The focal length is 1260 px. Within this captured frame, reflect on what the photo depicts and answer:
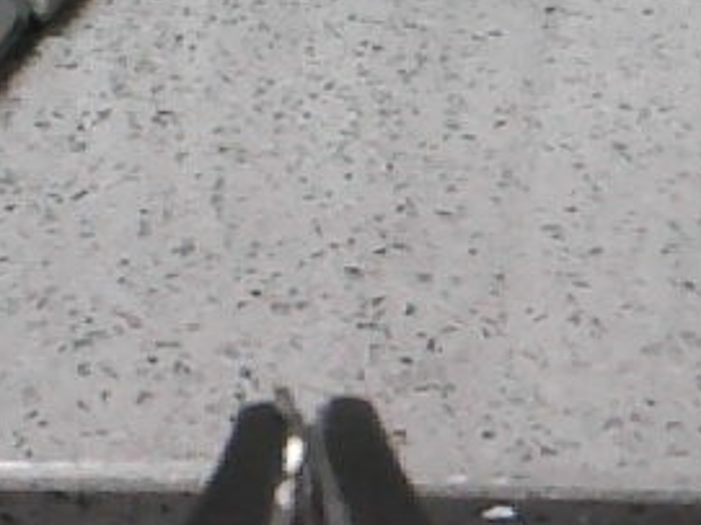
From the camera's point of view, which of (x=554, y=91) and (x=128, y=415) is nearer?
(x=128, y=415)

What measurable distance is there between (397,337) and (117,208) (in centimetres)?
5.2

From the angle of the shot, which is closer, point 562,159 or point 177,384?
point 177,384

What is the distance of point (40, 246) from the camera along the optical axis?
0.20 metres

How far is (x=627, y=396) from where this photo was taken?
0.18 metres

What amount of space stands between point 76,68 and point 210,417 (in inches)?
3.47

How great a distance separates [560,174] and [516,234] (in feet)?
0.06

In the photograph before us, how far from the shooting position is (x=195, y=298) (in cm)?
19.1

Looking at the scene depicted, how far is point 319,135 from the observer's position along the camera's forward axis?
0.22m

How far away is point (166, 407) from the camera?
0.18 meters

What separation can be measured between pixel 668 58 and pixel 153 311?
12.1 cm

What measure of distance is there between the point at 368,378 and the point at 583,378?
3.1 centimetres

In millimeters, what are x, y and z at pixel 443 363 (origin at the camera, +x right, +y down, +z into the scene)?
(13, 14, 186)

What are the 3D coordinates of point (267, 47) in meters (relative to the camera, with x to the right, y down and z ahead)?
(-0.016, -0.042, 0.244)

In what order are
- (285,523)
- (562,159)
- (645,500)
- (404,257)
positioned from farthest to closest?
(562,159) → (404,257) → (645,500) → (285,523)

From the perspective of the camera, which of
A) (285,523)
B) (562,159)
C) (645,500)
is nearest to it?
(285,523)

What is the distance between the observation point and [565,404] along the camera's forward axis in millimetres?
182

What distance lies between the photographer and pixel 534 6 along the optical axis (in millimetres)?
262

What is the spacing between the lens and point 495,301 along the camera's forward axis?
196mm

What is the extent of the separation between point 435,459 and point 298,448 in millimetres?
73

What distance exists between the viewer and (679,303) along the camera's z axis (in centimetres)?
19.9

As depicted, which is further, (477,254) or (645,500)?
(477,254)

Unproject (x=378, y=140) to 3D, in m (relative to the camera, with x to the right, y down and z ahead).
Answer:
(0.005, -0.022, 0.224)
